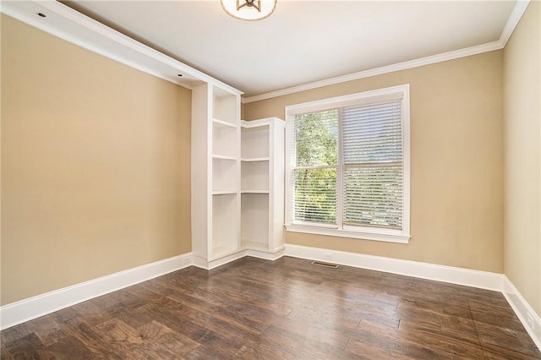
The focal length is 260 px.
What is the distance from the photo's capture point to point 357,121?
3.88 metres

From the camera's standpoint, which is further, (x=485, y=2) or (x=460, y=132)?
(x=460, y=132)

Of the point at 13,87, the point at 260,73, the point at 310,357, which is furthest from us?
the point at 260,73

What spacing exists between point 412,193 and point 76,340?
3814 mm

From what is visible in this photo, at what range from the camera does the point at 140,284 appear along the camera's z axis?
10.4 ft

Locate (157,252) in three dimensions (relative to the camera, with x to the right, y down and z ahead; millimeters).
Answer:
(-1507, 965, 3492)

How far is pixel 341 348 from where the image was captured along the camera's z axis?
193 centimetres

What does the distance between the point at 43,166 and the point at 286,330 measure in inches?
105

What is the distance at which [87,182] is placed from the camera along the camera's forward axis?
2770mm

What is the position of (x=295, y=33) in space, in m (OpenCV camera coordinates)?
(0.26, -1.56, 2.78)

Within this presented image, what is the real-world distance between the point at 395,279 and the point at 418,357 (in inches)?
62.9

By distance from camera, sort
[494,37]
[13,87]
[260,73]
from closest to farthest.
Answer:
[13,87]
[494,37]
[260,73]

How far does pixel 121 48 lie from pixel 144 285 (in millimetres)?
2703

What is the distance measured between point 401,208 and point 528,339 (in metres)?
1.75

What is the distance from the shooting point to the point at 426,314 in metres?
2.43

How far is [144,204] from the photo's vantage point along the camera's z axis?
132 inches

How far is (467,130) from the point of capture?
311 cm

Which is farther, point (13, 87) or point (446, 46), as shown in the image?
point (446, 46)

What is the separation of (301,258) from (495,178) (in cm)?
275

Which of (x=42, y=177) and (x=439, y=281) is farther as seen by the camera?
(x=439, y=281)

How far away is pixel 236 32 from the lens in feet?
9.11

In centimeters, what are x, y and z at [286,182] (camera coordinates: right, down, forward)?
(28, 5, 447)

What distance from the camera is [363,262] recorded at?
12.3 feet
